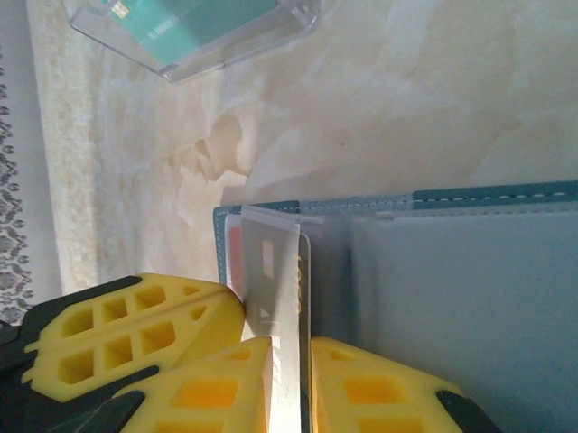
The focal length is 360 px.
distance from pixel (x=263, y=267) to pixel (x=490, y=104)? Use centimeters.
7.8 cm
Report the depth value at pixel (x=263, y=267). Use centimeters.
11.7 cm
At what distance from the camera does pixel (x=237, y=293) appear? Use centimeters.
14.4 cm
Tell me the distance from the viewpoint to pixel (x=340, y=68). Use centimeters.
10.3 cm
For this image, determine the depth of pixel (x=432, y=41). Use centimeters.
8.2 cm
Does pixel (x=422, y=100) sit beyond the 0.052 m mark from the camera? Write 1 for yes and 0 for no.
1
